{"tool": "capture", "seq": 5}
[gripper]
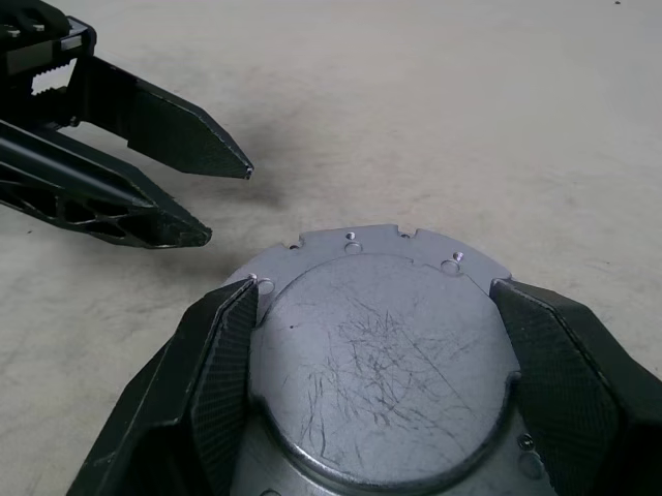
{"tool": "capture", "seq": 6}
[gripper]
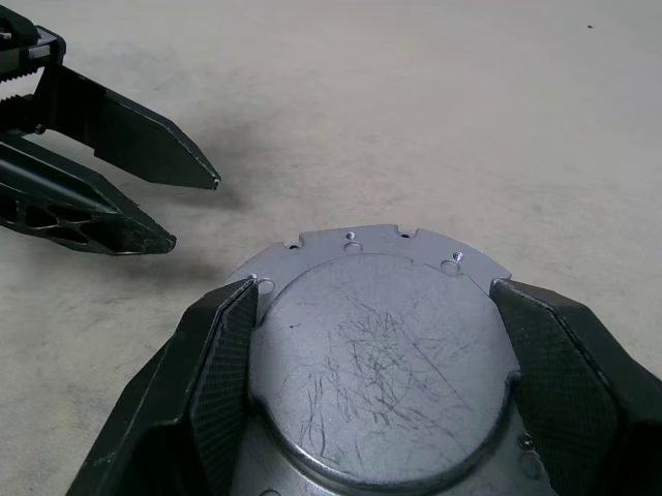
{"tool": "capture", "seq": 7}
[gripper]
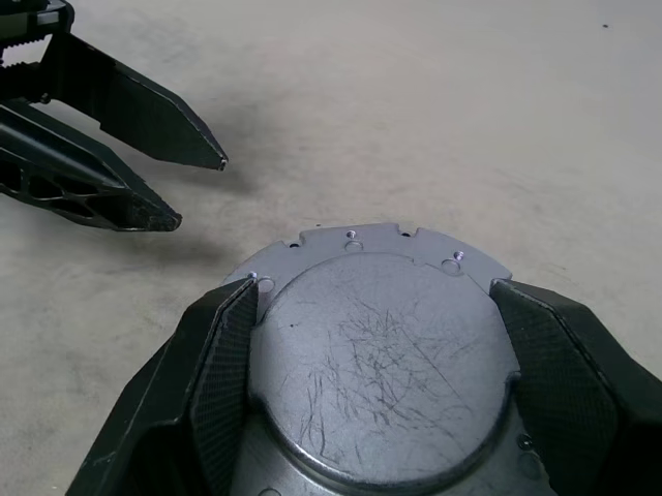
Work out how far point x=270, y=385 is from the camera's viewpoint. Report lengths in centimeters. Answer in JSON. {"estimate_cm": 8.5}
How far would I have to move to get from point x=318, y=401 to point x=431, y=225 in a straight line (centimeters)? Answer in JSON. {"estimate_cm": 9.9}
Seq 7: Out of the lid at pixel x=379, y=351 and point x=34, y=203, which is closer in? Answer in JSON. {"estimate": "lid at pixel x=379, y=351"}
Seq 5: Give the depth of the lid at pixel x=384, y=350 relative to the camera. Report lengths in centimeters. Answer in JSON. {"estimate_cm": 9.1}
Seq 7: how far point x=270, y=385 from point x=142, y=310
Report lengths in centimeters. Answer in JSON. {"estimate_cm": 6.5}
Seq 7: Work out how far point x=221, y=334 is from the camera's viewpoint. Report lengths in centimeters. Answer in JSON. {"estimate_cm": 7.4}
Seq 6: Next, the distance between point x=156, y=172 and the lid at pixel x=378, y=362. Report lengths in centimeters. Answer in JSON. {"estimate_cm": 11.4}
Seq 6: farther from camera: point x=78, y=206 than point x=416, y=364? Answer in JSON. {"estimate": true}
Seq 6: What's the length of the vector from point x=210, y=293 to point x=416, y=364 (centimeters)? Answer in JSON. {"estimate_cm": 4.8}
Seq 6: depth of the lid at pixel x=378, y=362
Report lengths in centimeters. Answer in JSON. {"estimate_cm": 8.9}
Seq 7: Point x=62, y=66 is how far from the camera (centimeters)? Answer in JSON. {"estimate_cm": 14.9}
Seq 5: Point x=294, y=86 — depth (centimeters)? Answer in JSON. {"estimate_cm": 22.3}
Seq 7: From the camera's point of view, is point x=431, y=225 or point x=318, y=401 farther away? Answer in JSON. {"estimate": "point x=431, y=225"}
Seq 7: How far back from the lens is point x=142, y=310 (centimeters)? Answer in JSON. {"estimate_cm": 12.9}
